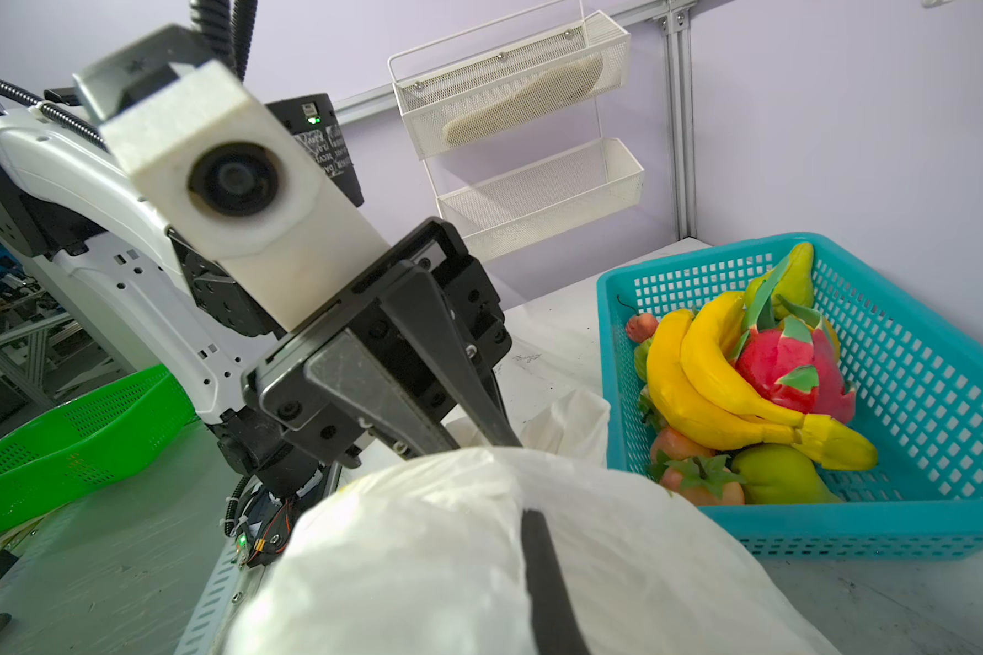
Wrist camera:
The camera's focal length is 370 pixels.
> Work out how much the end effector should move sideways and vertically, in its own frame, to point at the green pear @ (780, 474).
It's 193 mm to the right and 124 mm down in the gripper's frame.
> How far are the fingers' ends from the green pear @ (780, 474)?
262 mm in a straight line.
